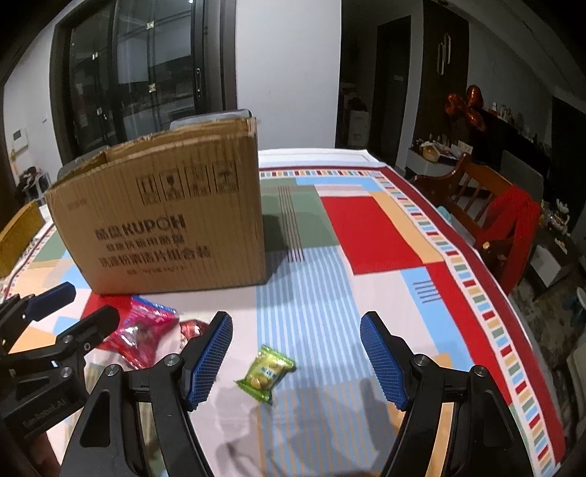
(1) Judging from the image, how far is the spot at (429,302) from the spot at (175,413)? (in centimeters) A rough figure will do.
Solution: around 25 centimeters
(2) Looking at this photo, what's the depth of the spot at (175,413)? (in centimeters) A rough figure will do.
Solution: around 5 centimeters
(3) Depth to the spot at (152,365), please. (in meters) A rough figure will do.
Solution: around 0.15 meters
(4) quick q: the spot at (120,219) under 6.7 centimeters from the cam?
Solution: no
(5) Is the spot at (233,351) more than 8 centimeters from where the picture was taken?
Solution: yes
